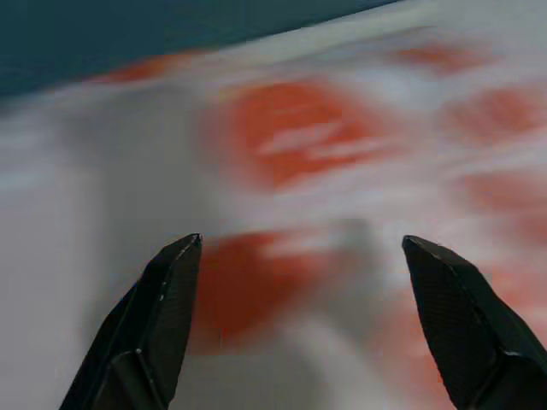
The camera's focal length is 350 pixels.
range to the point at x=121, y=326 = 6.9 centimetres.
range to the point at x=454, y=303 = 8.0 centimetres.
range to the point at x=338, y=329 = 11.7 centimetres.
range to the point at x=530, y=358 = 6.4 centimetres.
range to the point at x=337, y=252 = 13.0 centimetres.
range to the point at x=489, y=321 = 7.0 centimetres.
